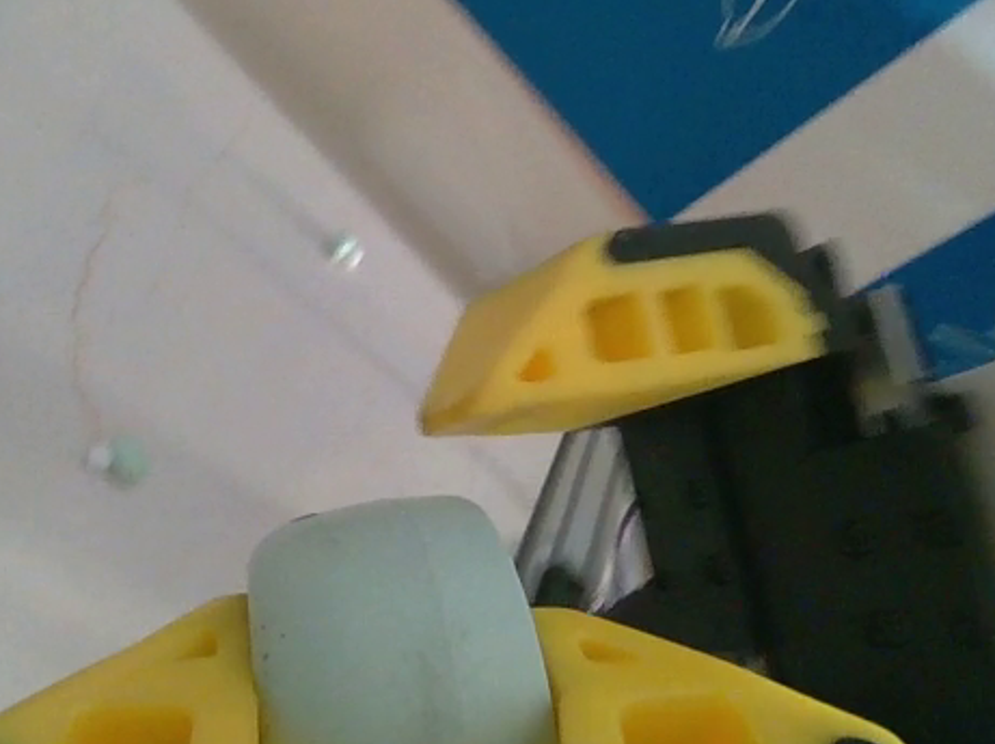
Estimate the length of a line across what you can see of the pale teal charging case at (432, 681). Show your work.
Actual size ~ 2.4 cm
Edge pixels: (260, 696), (544, 672)
Size in pixels = sqrt((544 - 260)**2 + (696 - 672)**2) = 285 px
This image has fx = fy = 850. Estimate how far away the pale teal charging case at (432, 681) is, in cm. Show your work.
Distance = focal length * actual size / size in pixels = 850 * 2.4 / 285 = 7.2 cm
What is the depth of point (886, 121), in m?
0.56
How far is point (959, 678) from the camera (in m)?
0.14
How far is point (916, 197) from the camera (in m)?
0.57
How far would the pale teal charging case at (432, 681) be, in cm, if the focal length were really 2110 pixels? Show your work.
Distance = focal length * actual size / size in pixels = 2110 * 2.4 / 285 = 17.8 cm
